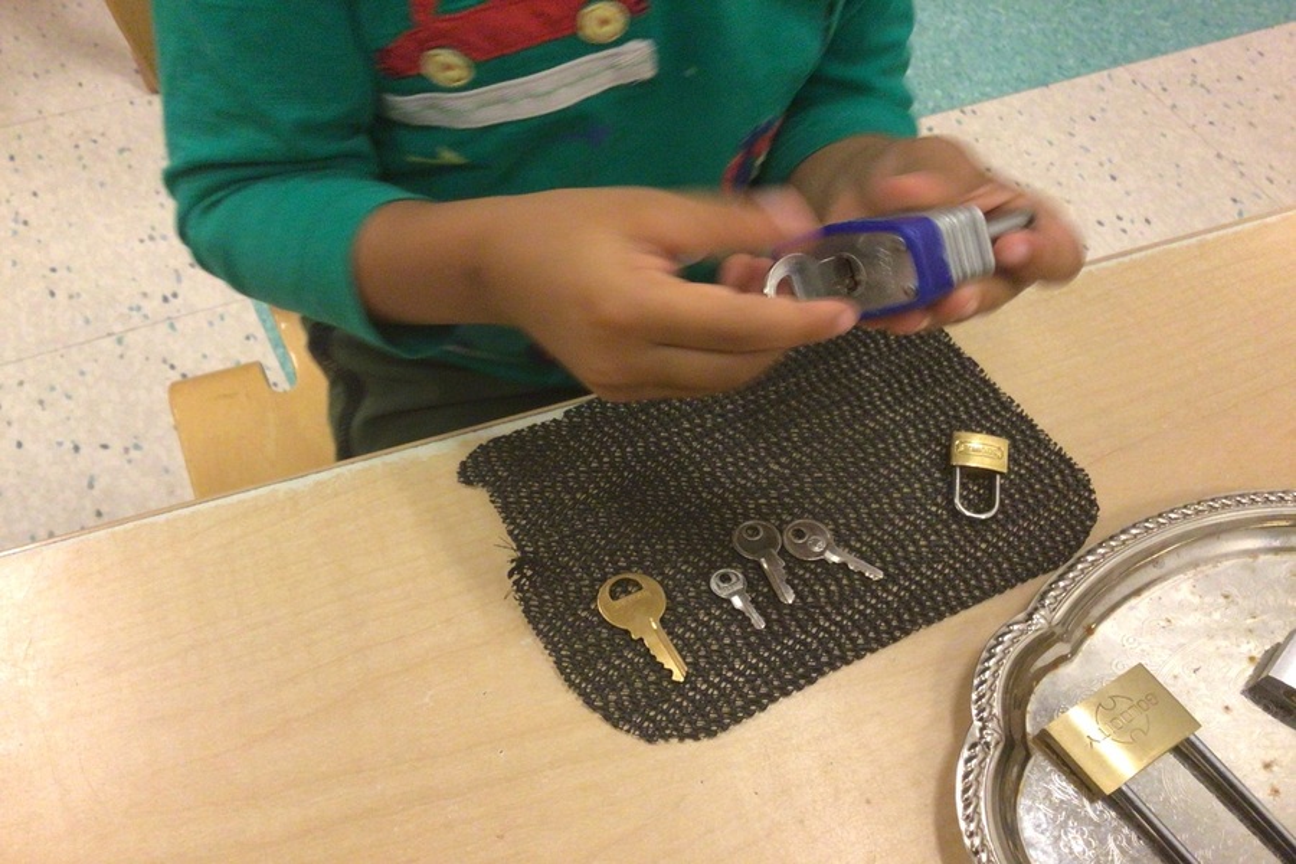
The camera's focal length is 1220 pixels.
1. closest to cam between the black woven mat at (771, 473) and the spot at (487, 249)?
spot at (487, 249)
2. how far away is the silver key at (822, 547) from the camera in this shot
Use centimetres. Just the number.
51.1
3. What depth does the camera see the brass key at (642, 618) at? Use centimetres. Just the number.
49.7
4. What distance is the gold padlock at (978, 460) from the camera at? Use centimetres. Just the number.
52.7
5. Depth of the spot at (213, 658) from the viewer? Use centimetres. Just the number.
48.9
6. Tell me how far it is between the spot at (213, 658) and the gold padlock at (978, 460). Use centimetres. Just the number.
32.8
